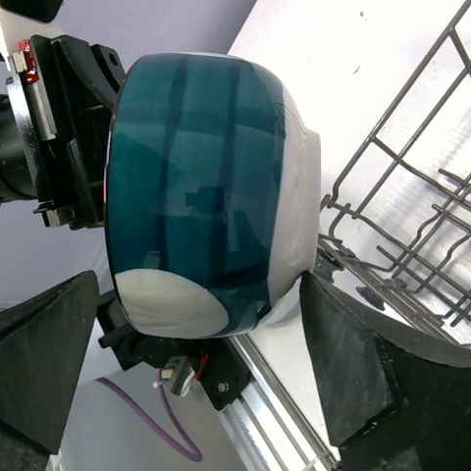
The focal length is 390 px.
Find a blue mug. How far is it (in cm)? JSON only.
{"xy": [213, 172], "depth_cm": 11.2}
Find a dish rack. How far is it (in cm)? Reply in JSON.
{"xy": [437, 262], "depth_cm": 32.6}
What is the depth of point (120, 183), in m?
0.114
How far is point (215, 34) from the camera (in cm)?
58.5
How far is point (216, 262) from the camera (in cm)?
11.7
